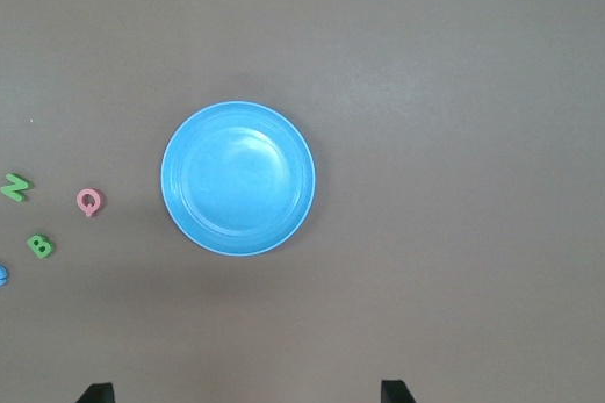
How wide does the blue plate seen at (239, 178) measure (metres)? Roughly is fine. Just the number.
0.20
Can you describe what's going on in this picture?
A round blue plate sits on a plain grey-brown surface, seen from above. To its left are a few colourful letter shapes, including a pink Q and a green B, with one more piece cut off at the edge. Two dark gripper tips poke in along the bottom.
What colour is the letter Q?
The letter Q is pink.
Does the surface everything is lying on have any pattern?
No, it looks plain and smooth, without any obvious pattern.
